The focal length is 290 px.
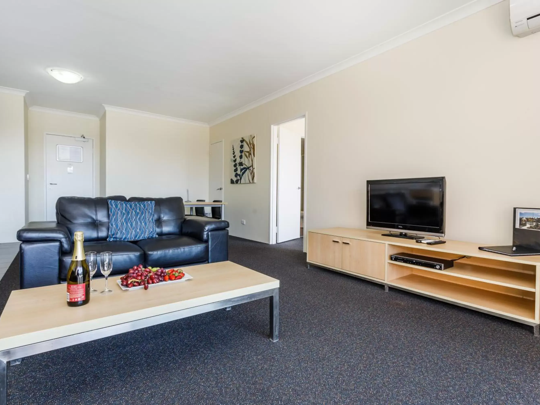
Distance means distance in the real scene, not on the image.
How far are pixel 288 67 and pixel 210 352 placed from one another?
3.43 metres

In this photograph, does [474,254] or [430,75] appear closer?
[474,254]

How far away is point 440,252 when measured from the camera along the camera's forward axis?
2585 mm

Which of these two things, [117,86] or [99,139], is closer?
[117,86]

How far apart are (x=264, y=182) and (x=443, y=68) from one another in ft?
9.96

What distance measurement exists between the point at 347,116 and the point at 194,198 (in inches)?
168

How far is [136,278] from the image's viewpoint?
5.31ft

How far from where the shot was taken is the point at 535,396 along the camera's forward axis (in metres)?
1.28

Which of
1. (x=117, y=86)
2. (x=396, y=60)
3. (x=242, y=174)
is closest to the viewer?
(x=396, y=60)

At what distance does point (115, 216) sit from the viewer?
294cm

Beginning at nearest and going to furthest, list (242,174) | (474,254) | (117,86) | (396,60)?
(474,254) → (396,60) → (117,86) → (242,174)

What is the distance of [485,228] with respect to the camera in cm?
250

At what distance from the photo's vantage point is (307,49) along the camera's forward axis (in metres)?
3.29

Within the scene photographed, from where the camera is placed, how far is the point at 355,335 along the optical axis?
1.82 meters

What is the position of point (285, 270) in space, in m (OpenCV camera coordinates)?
(0.18, 0.79, 3.35)

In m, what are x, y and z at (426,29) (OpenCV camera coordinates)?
(1.53, -1.70, 2.82)

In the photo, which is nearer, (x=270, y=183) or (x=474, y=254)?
(x=474, y=254)

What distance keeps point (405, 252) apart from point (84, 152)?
6401 mm

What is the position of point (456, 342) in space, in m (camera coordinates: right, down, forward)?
(1.12, 0.84, 1.74)

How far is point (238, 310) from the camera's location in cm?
221

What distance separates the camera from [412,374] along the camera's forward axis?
143cm

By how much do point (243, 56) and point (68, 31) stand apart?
1822mm

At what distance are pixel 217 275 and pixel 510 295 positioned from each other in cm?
226
